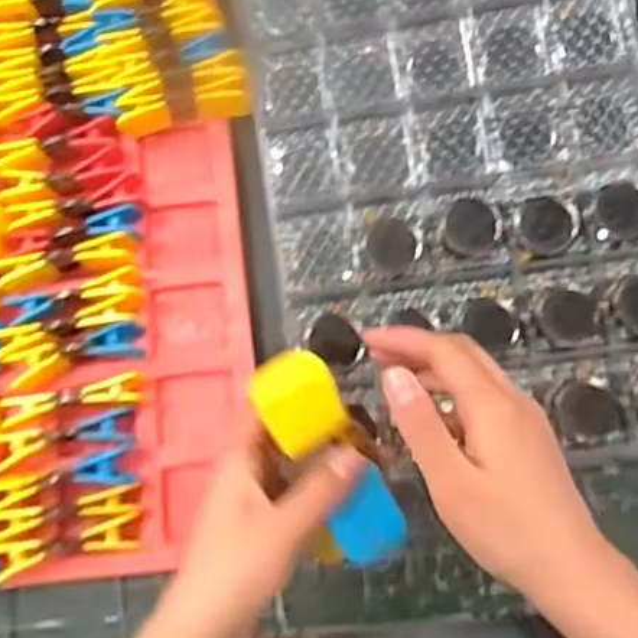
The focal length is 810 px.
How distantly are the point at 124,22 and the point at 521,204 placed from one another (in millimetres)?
368

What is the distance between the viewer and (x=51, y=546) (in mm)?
592

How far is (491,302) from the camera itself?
0.642 m

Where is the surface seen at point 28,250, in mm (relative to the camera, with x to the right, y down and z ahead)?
(-235, -57, 632)

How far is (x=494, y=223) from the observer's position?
628 mm

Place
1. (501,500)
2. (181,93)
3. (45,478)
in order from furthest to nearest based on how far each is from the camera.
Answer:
(181,93) > (45,478) > (501,500)

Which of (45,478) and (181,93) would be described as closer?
(45,478)

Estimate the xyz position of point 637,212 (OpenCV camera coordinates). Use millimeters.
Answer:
(239, -84, 627)

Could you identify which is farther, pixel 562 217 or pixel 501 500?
pixel 562 217

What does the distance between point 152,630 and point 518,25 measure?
0.505m

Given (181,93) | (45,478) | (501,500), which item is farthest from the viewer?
(181,93)

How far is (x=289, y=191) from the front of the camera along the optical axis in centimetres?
63.5

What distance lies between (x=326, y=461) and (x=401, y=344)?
69mm

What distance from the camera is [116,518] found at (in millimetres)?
614

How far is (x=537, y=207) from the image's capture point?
0.625 metres

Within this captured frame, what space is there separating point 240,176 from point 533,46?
0.260 meters

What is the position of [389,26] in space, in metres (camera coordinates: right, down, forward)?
(0.056, -0.238, 0.635)

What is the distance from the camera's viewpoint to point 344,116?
637mm

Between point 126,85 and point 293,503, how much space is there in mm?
400

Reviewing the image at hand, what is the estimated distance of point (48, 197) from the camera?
0.635 metres

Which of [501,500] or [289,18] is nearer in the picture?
[501,500]

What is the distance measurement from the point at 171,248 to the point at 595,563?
41.3 cm

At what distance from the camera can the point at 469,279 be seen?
0.635 meters
